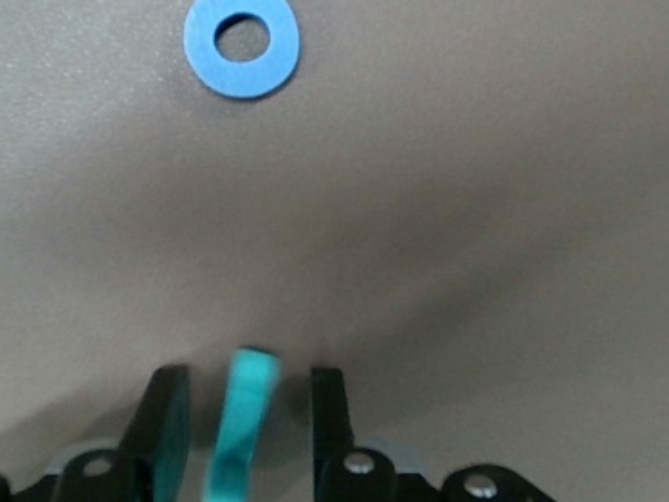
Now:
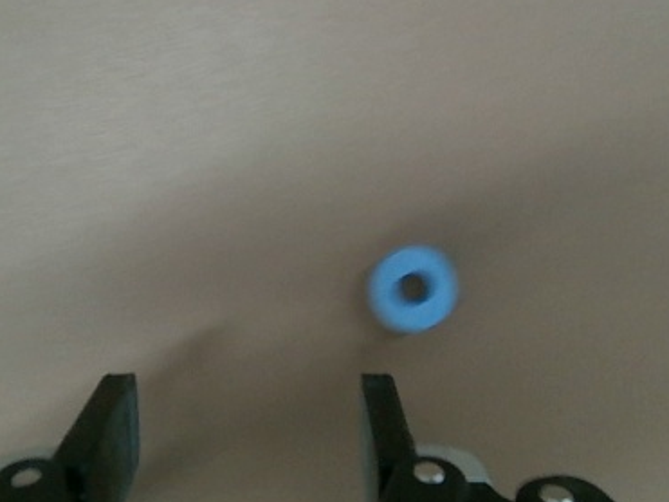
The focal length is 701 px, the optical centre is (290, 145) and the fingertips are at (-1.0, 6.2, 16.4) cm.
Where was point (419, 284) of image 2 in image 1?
[247, 30]
